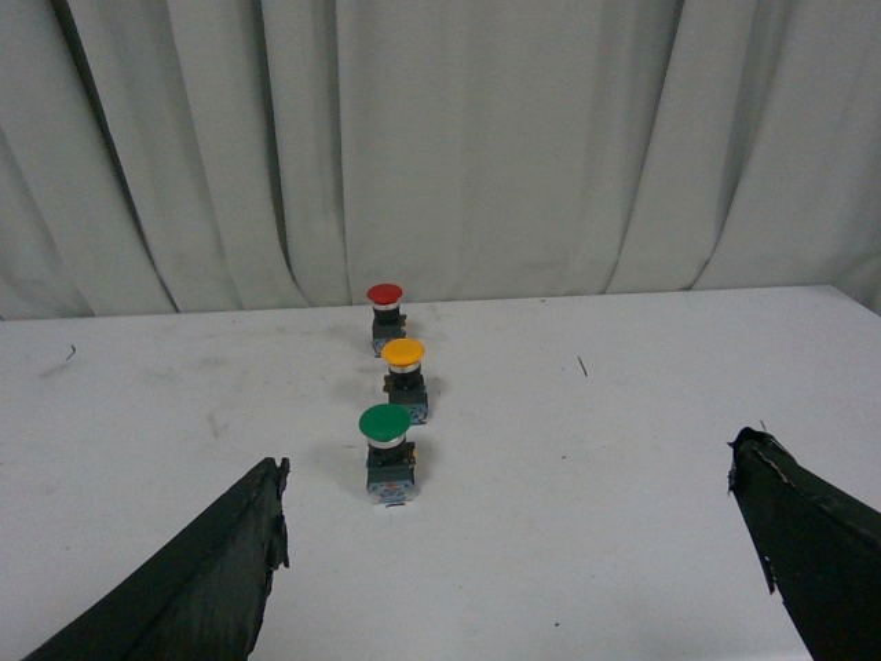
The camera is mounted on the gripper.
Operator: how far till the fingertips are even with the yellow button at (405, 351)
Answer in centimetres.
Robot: Approx. 33.3 cm.
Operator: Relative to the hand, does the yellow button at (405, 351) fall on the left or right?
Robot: For the yellow button at (405, 351), it's left.
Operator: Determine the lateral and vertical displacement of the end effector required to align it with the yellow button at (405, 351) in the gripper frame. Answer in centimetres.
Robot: You'd move 4.1 cm left and 18.2 cm down.
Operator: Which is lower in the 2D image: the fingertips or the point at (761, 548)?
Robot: The point at (761, 548) is lower in the 2D image.
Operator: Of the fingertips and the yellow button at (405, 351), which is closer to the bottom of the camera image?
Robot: The fingertips are closer to the bottom edge than the yellow button at (405, 351).
